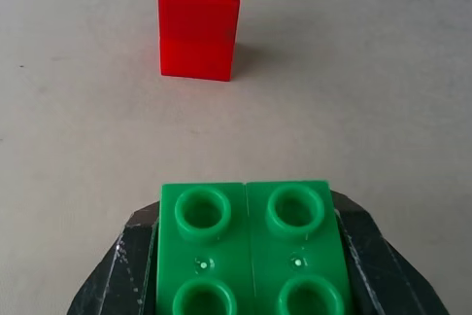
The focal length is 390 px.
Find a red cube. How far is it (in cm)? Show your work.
Pixel: (201, 16)
Edges: (159, 11), (237, 18)
Apparent size = √((237 − 159)² + (18 − 11)²) = 78 px
Real size ≈ 3.0 cm
Depth = focal length × real size / apparent size = 390 × 3.0 / 78 = 15.0 cm
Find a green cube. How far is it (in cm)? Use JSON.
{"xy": [255, 274], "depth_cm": 6.7}
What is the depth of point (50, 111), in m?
0.150
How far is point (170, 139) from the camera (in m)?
0.145
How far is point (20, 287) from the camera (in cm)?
11.1
